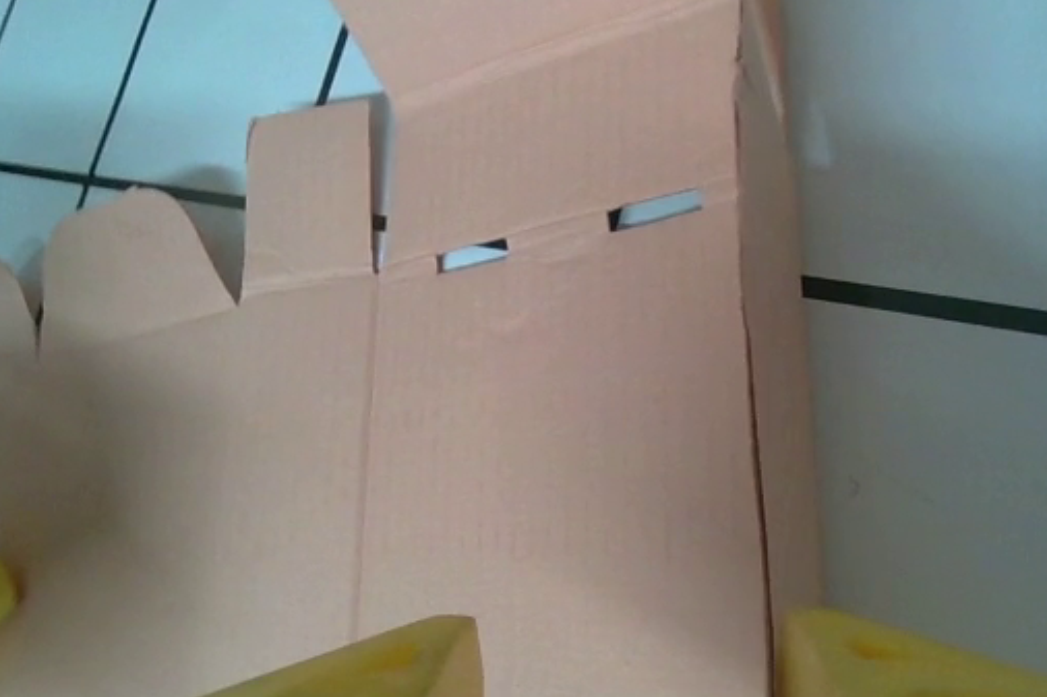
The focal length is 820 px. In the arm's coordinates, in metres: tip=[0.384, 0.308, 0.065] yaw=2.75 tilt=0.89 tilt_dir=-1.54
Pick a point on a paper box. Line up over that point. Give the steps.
Paper box: pixel (549, 439)
Spot straight below the gripper: (762, 645)
Error right in the image: about -0.041 m
Error up in the image: about 0.038 m
Image right, in the arm's axes = (cos(yaw), sin(yaw)) = (cos(2.75), sin(2.75)) = (-0.924, 0.382)
Image up, in the arm's axes = (-sin(yaw), cos(yaw)) = (-0.382, -0.924)
Move = error right * image right + error up * image up = -0.041 * (-0.924, 0.382) + 0.038 * (-0.382, -0.924) = (0.023, -0.051) m
New position = tip + move = (0.384, 0.308) + (0.023, -0.051) = (0.407, 0.257) m
Distance to move = sqrt(0.023^2 + (-0.051)^2) = 0.056 m
Lined up before moving (within 0.02 m)? 0.056 >= 0.02, so no
